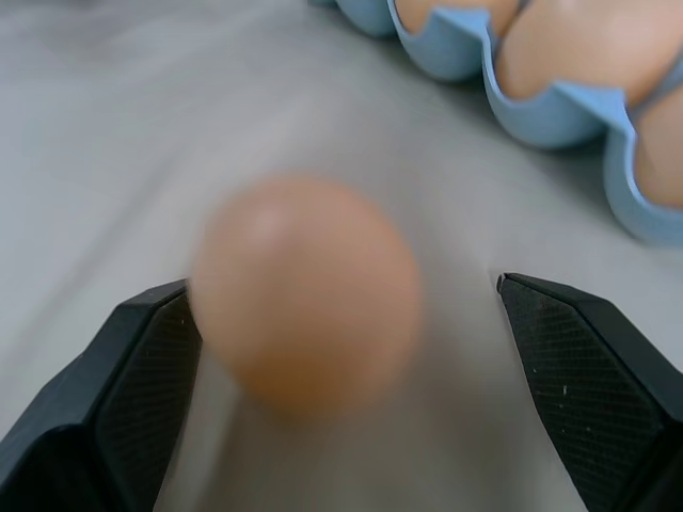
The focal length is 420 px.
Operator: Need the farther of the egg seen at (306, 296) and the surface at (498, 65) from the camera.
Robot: The surface at (498, 65)
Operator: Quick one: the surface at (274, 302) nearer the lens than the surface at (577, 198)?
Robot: Yes
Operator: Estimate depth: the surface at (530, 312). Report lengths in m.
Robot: About 0.087 m
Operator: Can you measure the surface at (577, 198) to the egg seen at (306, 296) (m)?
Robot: About 0.094 m
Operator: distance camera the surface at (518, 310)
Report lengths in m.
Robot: About 0.091 m
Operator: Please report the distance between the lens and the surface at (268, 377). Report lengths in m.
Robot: About 0.070 m
